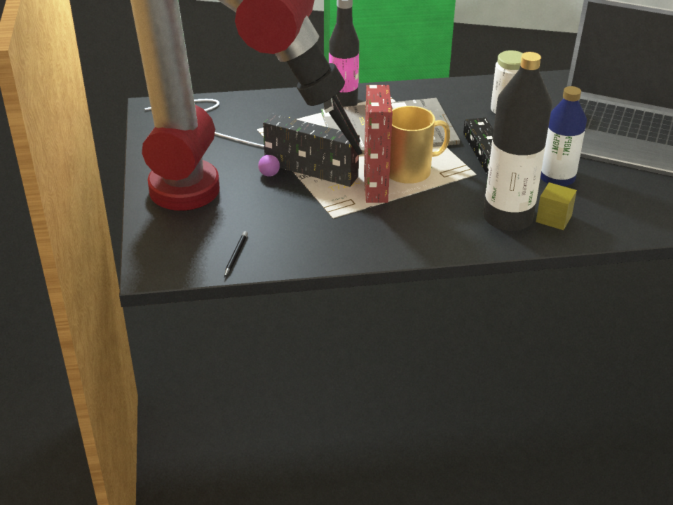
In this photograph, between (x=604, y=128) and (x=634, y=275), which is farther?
(x=634, y=275)

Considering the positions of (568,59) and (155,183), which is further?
(568,59)

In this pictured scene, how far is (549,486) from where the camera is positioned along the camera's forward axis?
7.843 ft

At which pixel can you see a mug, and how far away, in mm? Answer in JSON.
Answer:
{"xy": [413, 144], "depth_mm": 1760}

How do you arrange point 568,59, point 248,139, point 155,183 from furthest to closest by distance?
point 568,59, point 248,139, point 155,183

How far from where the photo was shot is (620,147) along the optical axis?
1895 millimetres

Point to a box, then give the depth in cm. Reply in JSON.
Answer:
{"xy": [310, 149], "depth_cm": 179.1}

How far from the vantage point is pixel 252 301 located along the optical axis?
2909 millimetres

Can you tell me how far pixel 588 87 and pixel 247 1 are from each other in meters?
0.873

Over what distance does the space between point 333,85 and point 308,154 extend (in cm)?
26.6

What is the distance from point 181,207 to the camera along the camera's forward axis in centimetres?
173.6

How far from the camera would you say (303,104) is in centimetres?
203.7

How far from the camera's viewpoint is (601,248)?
166.9 cm

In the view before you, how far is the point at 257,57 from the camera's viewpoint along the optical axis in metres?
4.109

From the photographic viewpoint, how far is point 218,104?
2026mm

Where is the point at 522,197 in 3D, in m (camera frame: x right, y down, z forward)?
(0.315, -0.093, 1.664)

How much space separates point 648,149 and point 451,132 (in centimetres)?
37.8

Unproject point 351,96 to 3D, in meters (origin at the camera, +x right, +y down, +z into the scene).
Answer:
(0.031, -0.318, 2.006)

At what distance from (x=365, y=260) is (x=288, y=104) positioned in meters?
0.530
